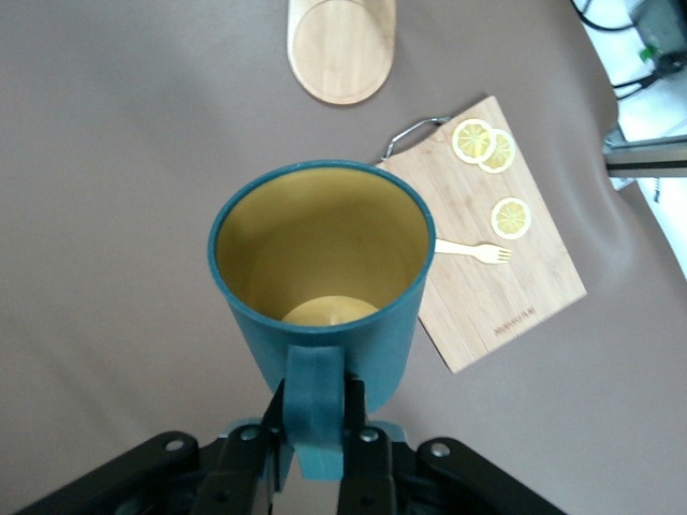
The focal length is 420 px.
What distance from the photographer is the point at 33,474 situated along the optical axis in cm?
61.0

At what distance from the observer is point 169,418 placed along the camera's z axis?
615 millimetres

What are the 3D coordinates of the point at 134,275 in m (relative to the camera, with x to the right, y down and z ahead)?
(-0.292, 0.018, 0.571)

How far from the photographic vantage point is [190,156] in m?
0.549

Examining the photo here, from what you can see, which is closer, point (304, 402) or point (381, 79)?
point (304, 402)

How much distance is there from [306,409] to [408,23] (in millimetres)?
561

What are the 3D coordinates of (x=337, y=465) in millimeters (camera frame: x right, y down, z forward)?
(-3, 71, 144)

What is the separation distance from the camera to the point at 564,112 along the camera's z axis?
1.912 ft

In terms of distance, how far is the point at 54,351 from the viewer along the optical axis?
1.899 ft

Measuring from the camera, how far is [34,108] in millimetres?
519

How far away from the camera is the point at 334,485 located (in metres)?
0.666

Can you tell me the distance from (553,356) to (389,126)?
17.37 inches

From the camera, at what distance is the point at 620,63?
23.43 inches

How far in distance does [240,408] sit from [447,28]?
0.612 metres

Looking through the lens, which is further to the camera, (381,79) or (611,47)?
(611,47)

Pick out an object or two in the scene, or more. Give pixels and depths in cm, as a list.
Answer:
- board (526, 290): 62.2 cm
- cup (322, 269): 23.1 cm

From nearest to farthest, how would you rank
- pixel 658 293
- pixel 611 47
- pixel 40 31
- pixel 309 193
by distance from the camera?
pixel 309 193
pixel 40 31
pixel 611 47
pixel 658 293

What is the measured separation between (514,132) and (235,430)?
583 millimetres
